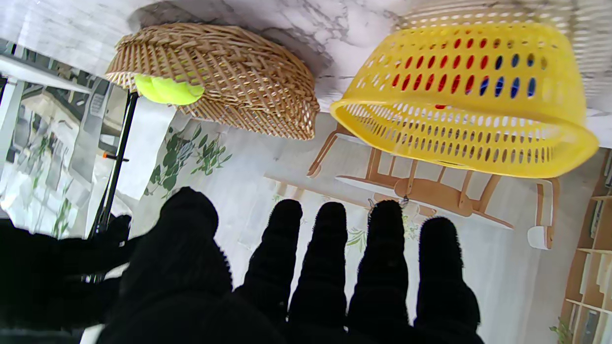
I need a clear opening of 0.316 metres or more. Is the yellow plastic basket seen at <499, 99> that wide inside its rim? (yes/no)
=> no
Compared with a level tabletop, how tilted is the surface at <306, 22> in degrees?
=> ~0 deg
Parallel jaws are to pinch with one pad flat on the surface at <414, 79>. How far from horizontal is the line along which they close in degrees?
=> ~13 deg
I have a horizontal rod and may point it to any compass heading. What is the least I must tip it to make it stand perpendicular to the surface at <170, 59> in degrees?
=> ~7 deg
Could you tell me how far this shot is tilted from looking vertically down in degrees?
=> ~88 deg
